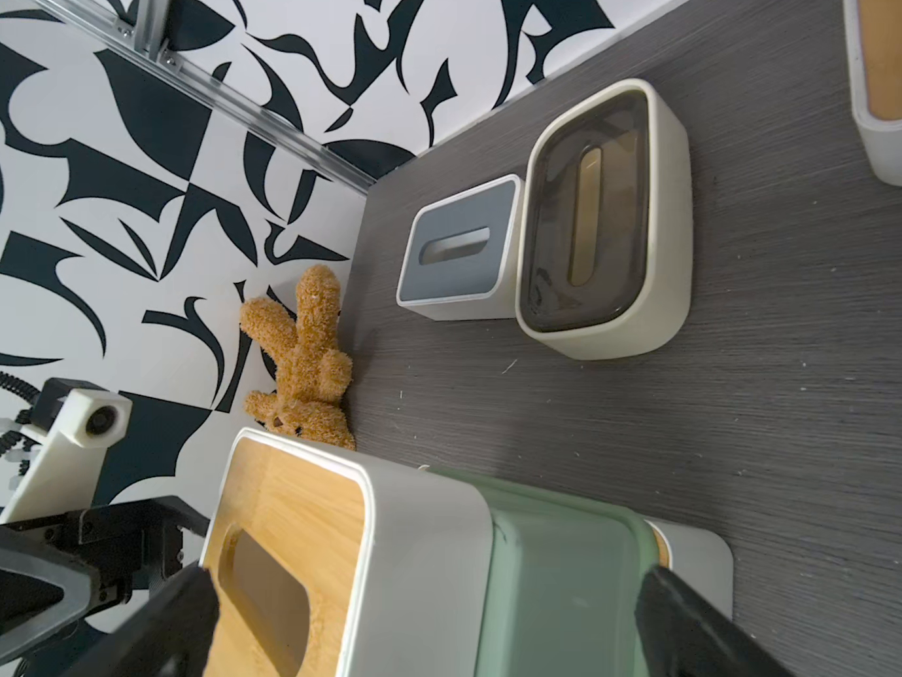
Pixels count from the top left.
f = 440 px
Query: In this image, is the dark lid at 583,259 less than 60 cm from the tips of the fingers? Return a boolean.
Result: True
